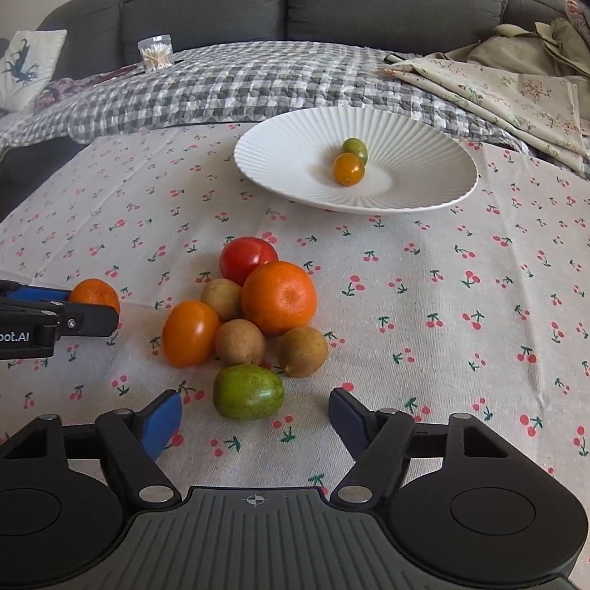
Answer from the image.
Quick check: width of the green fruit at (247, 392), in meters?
0.033 meters.

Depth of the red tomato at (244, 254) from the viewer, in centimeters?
20.4 centimeters.

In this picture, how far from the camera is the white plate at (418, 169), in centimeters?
26.6 centimeters.

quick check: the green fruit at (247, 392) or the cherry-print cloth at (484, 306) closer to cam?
The green fruit.

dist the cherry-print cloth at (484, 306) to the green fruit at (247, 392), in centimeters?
16.4 centimeters.

